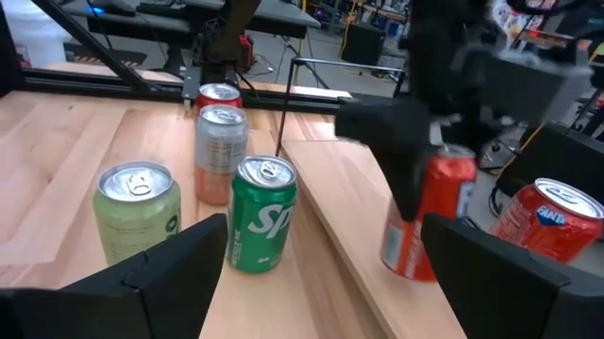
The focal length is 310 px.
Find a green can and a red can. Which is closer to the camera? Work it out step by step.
Green can: at (265, 189), depth ≈ 27.8 cm
Red can: at (550, 219), depth ≈ 25.2 cm
Compare the depths: 25.2 < 27.8
Closer to the camera: red can
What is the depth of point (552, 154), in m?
1.872
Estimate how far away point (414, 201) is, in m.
0.252
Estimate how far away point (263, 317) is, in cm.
30.0
